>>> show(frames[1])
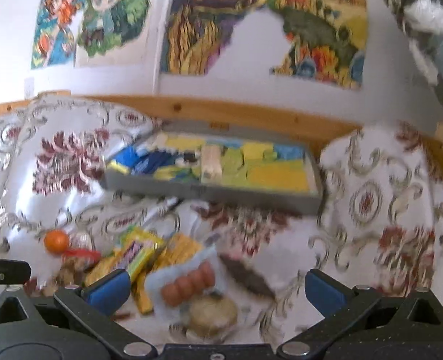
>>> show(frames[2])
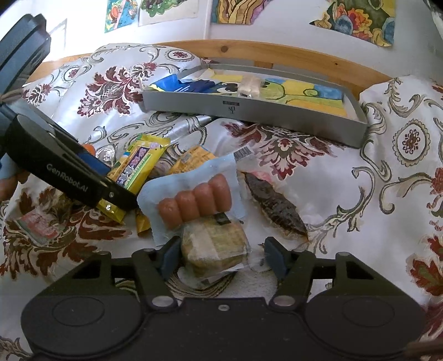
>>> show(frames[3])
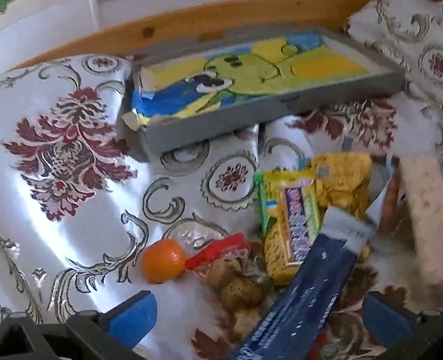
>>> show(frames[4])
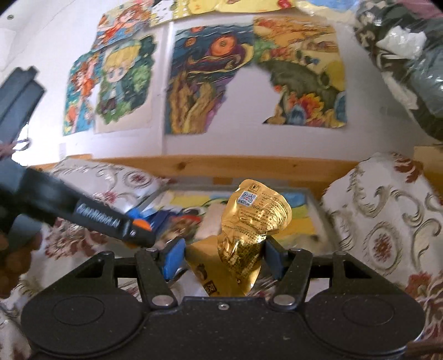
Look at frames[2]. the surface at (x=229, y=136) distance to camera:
26.2 cm
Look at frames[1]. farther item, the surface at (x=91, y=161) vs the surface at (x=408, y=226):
the surface at (x=91, y=161)
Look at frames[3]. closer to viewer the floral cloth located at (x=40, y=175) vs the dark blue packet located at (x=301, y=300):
the dark blue packet
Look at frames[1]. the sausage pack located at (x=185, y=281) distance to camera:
26.7 cm
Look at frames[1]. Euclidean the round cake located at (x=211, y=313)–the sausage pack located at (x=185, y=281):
4.6 cm
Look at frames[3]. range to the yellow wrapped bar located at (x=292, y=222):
26.8 cm
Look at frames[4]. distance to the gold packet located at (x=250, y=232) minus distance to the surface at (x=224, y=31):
-36.8 cm
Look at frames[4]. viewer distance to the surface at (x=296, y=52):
47.0 cm
